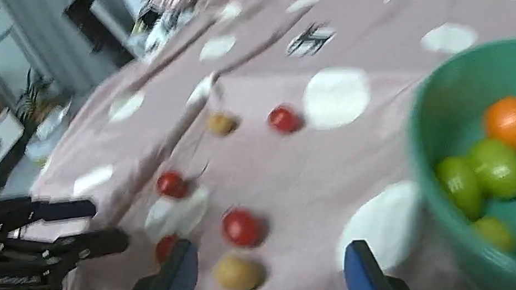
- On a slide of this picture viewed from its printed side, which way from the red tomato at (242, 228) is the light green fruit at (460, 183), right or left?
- right
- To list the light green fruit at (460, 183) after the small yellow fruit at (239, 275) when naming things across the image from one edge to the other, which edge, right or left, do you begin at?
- left
